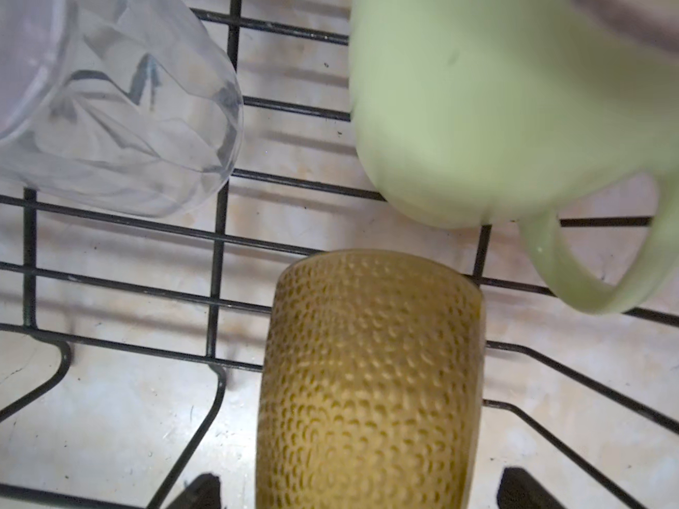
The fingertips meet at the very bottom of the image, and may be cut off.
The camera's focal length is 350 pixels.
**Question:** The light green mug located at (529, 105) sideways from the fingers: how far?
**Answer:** 25 mm to the right

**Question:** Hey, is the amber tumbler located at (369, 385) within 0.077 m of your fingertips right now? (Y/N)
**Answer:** Y

